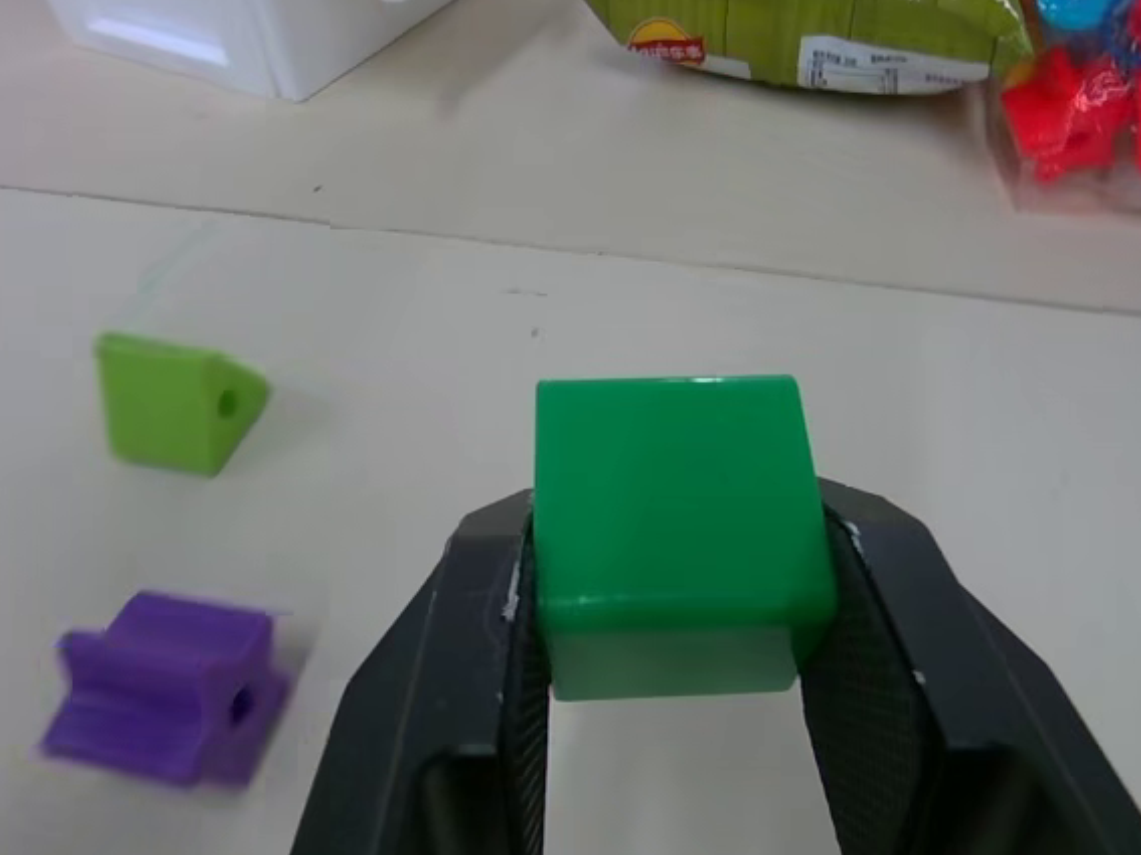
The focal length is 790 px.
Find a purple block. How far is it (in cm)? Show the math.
Location: (178, 695)
Opposite edges: (68, 671), (280, 709)
Size in pixels = √((280 - 68)² + (709 - 671)²) = 215 px
Physical size ≈ 3.6 cm
Depth = focal length × physical size / size in pixels = 790 × 3.6 / 215 = 13.2 cm
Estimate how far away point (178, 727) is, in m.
0.132
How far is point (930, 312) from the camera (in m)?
0.230
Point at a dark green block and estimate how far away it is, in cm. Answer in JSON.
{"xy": [679, 520], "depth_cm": 7.7}
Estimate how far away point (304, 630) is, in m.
0.164
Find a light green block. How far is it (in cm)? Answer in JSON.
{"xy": [182, 405], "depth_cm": 18.0}
